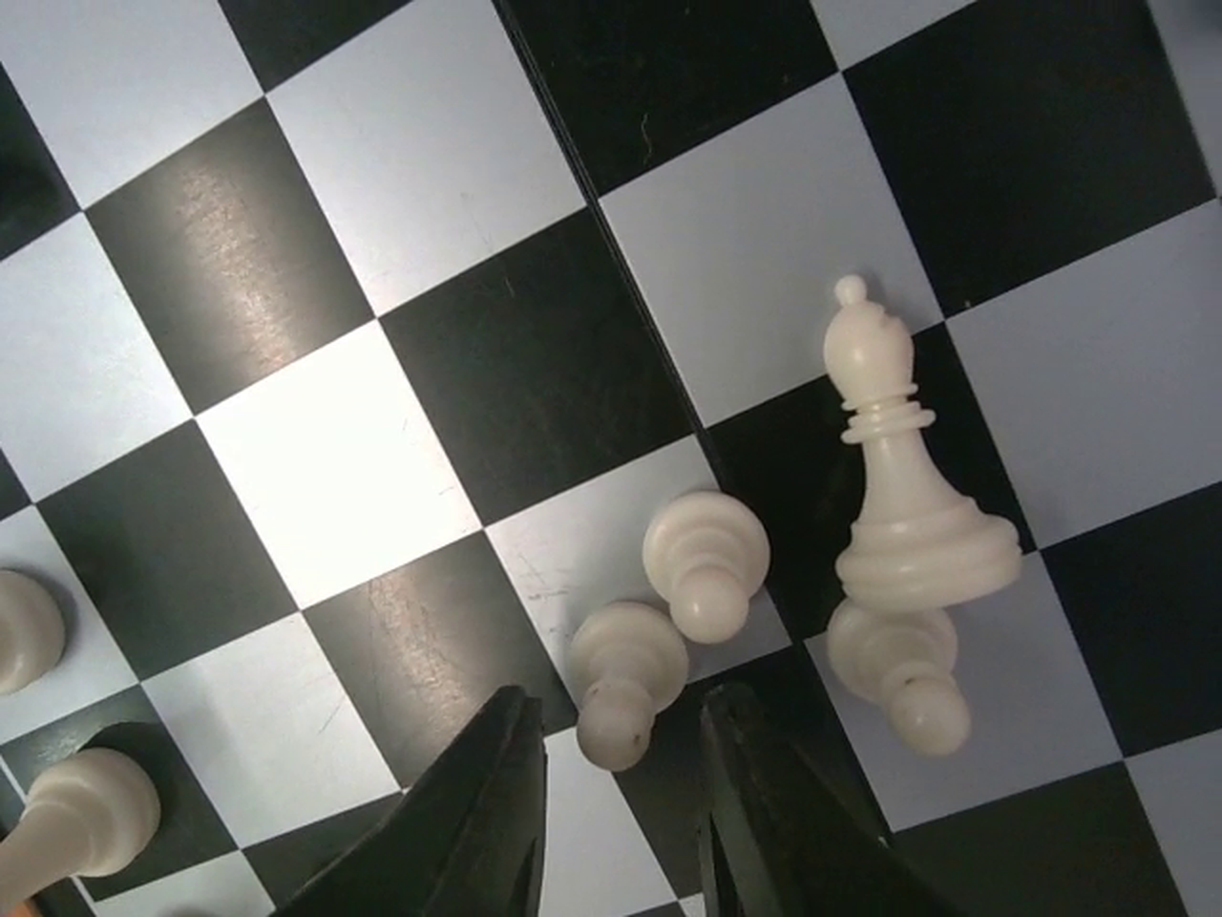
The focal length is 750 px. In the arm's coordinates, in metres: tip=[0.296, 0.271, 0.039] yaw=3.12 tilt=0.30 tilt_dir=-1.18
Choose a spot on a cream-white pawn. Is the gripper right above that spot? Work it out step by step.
Cream-white pawn: pixel (90, 816)
Spot straight below the gripper: (620, 722)
Gap right in the image ≈ -0.080 m
Gap up in the image ≈ -0.023 m
Image right, in the arm's axes = (cos(yaw), sin(yaw)) = (cos(3.12), sin(3.12)) = (-1.000, 0.022)
Image up, in the arm's axes = (-sin(yaw), cos(yaw)) = (-0.022, -1.000)
Move = gap right · image right + gap up · image up = -0.080 · (-1.000, 0.022) + (-0.023) · (-0.022, -1.000) = (0.081, 0.021) m
New position = tip + move = (0.296, 0.271) + (0.081, 0.021) = (0.377, 0.292) m
Distance to move = √(0.081² + 0.021²) = 0.084 m
Lined up (within 0.02 m)? 0.084 ≥ 0.02, so no
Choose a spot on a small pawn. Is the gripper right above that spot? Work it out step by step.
Small pawn: pixel (625, 650)
Spot straight below the gripper: (620, 722)
Gap right in the image ≈ 0.001 m
Gap up in the image ≈ 0.010 m
Image right, in the arm's axes = (cos(yaw), sin(yaw)) = (cos(3.12), sin(3.12)) = (-1.000, 0.022)
Image up, in the arm's axes = (-sin(yaw), cos(yaw)) = (-0.022, -1.000)
Move = gap right · image right + gap up · image up = 0.001 · (-1.000, 0.022) + 0.010 · (-0.022, -1.000) = (-0.001, -0.010) m
New position = tip + move = (0.296, 0.271) + (-0.001, -0.010) = (0.295, 0.261) m
Distance to move = √((-0.001)² + (-0.010)²) = 0.010 m
Lined up (within 0.02 m)? 0.010 < 0.02, so yes
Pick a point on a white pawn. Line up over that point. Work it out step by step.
White pawn: pixel (892, 660)
Spot straight below the gripper: (620, 722)
Gap right in the image ≈ 0.032 m
Gap up in the image ≈ 0.012 m
Image right, in the arm's axes = (cos(yaw), sin(yaw)) = (cos(3.12), sin(3.12)) = (-1.000, 0.022)
Image up, in the arm's axes = (-sin(yaw), cos(yaw)) = (-0.022, -1.000)
Move = gap right · image right + gap up · image up = 0.032 · (-1.000, 0.022) + 0.012 · (-0.022, -1.000) = (-0.032, -0.011) m
New position = tip + move = (0.296, 0.271) + (-0.032, -0.011) = (0.264, 0.260) m
Distance to move = √((-0.032)² + (-0.011)²) = 0.034 m
Already lined up (within 0.02 m)? 0.034 ≥ 0.02, so no
